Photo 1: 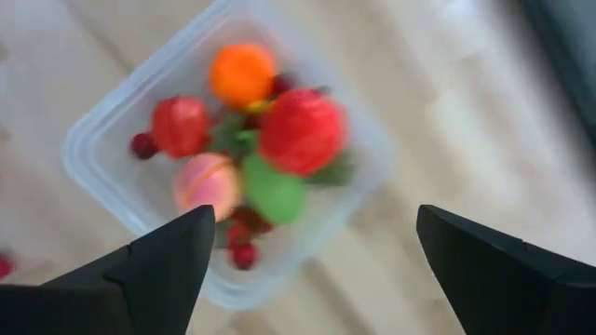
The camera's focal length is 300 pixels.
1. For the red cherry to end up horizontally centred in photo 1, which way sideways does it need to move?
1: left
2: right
2
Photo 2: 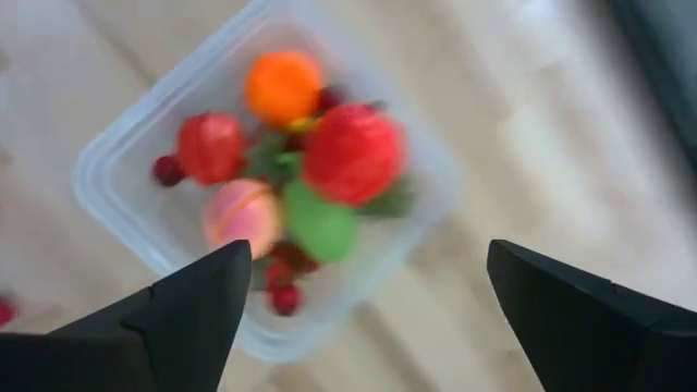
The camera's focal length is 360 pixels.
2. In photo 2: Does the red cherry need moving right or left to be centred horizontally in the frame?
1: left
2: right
2
